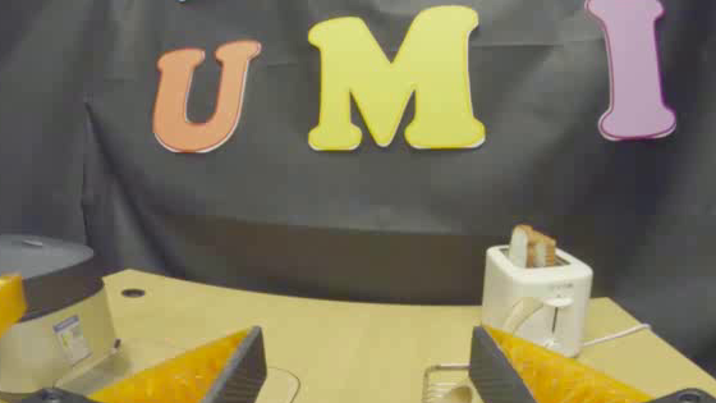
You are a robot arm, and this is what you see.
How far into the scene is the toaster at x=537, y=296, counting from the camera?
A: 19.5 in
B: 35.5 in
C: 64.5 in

A

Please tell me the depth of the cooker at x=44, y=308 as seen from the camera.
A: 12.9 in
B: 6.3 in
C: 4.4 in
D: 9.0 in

A

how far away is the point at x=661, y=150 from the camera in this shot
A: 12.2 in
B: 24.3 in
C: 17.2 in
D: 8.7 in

B

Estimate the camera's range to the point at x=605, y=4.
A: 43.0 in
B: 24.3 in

B

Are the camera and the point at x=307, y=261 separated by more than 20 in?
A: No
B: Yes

B

